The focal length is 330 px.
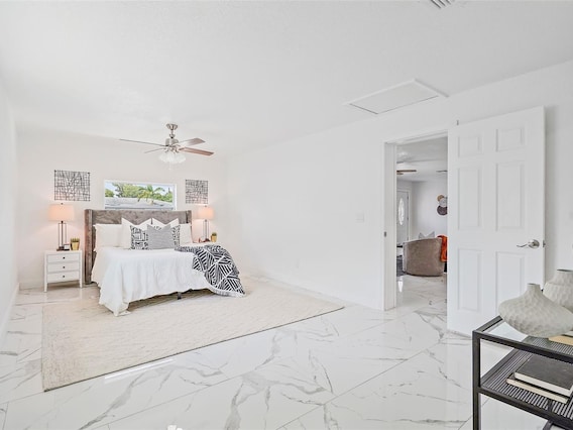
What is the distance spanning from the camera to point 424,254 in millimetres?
6125

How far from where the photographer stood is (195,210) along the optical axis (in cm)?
665

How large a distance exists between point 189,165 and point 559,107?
564 centimetres

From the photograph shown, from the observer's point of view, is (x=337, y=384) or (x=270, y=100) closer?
(x=337, y=384)

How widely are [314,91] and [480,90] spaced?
5.09 feet

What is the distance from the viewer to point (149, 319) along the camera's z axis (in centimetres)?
357

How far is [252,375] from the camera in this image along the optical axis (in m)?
2.35

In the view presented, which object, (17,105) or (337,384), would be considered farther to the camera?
(17,105)

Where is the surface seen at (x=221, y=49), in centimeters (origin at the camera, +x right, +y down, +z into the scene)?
(-48, -121, 244)

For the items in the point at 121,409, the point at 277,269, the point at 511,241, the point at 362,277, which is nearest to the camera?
the point at 121,409

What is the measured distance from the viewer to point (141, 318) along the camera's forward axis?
3608 millimetres

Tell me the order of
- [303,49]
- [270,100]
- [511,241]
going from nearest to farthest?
[303,49]
[511,241]
[270,100]

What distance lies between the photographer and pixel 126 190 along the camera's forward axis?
5.91 metres

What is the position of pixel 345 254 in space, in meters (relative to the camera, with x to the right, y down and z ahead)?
(0.80, 0.54, 4.51)

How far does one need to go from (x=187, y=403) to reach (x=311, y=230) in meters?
3.34

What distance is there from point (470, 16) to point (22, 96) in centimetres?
409

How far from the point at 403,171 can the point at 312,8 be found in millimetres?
5803

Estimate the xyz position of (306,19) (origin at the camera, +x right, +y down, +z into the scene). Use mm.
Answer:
(123, -1220, 2078)

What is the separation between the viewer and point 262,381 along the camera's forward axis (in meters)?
2.28

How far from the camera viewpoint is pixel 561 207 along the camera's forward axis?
267 centimetres

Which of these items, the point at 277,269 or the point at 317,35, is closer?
the point at 317,35

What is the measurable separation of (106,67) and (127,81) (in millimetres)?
281

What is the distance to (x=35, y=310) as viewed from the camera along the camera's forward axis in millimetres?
3882
